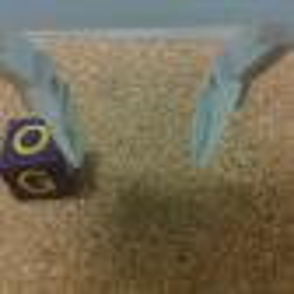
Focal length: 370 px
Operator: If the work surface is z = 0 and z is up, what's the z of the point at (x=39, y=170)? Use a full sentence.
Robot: Relative to the work surface, the height of the point at (x=39, y=170) is 28 mm.
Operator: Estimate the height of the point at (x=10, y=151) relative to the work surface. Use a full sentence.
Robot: The point at (x=10, y=151) is 34 mm above the work surface.
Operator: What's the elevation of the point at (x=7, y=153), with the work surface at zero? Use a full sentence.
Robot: The point at (x=7, y=153) is 34 mm above the work surface.
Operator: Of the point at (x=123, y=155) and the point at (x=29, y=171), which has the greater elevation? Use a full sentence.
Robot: Of the point at (x=123, y=155) and the point at (x=29, y=171), the point at (x=29, y=171) is higher.
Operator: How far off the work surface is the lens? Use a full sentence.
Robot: The camera is 184 mm above the work surface.
